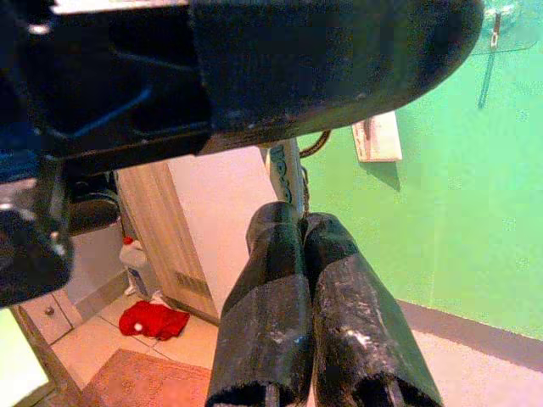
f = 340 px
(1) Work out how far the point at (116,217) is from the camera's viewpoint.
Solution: around 93 mm
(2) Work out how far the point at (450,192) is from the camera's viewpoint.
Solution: around 331 mm
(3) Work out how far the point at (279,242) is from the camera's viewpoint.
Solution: around 74 mm
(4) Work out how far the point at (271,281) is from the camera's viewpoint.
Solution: around 63 mm
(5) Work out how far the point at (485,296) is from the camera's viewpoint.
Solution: around 356 mm
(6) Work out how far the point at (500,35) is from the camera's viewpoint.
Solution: around 263 mm
